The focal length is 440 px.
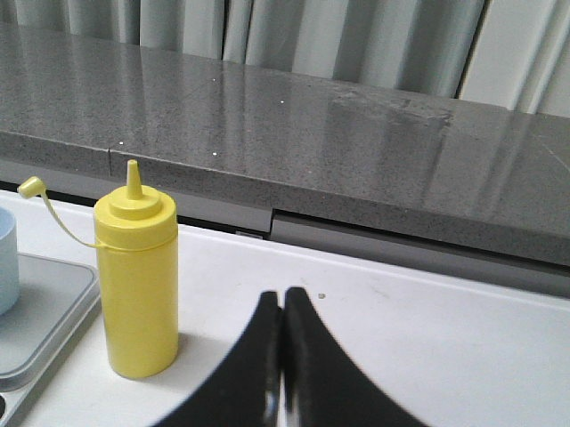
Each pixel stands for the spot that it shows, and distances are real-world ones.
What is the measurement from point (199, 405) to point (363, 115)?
831 mm

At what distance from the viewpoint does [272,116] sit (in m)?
0.779

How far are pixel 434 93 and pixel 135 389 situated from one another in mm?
954

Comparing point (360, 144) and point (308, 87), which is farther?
point (308, 87)

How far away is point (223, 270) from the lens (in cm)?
53.9

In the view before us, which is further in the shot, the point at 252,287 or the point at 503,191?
the point at 503,191

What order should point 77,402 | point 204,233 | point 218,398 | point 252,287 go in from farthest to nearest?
point 204,233 → point 252,287 → point 77,402 → point 218,398

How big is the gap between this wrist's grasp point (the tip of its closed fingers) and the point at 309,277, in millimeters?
436

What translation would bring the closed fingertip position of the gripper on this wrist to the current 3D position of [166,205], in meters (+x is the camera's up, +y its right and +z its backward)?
(0.030, -0.093, -0.226)

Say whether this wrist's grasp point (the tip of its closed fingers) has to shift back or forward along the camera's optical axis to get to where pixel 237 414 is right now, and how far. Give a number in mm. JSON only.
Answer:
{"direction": "back", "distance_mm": 53}

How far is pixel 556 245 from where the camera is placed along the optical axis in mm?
531

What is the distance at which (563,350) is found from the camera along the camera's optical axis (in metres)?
0.489

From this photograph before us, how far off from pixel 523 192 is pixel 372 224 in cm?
23.7

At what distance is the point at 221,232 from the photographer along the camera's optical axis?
0.608 metres

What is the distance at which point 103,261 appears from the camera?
1.060 feet

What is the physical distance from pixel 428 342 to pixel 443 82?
762mm

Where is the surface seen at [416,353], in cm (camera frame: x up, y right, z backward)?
(-15.7, 14.0, -45.9)

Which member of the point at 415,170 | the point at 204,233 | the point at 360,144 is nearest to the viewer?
the point at 204,233

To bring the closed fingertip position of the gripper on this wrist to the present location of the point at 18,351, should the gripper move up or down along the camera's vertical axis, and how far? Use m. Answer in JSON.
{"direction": "down", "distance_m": 0.090}

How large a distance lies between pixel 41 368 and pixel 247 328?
13.95 inches

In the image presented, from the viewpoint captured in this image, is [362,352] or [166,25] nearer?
[362,352]

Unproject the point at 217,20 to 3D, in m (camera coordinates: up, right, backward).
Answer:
(0.441, -0.156, -1.068)

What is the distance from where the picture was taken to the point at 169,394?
0.380m

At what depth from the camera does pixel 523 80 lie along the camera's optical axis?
100.1 cm

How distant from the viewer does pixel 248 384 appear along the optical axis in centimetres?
7.2

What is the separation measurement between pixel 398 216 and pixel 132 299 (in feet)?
1.127

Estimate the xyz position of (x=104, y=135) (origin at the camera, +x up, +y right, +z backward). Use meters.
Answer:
(0.094, -0.247, -0.615)
